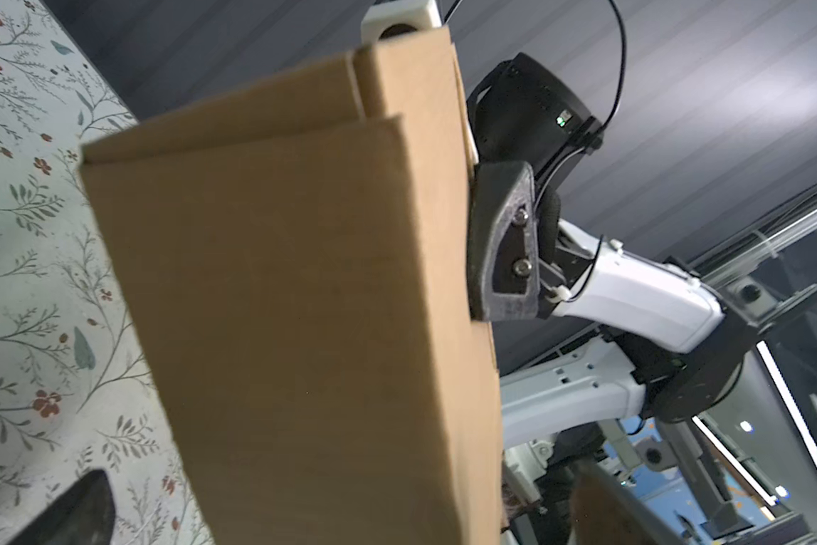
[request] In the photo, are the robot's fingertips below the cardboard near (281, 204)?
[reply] Yes.
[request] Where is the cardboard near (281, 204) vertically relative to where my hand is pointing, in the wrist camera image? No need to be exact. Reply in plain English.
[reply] About 6 centimetres up.
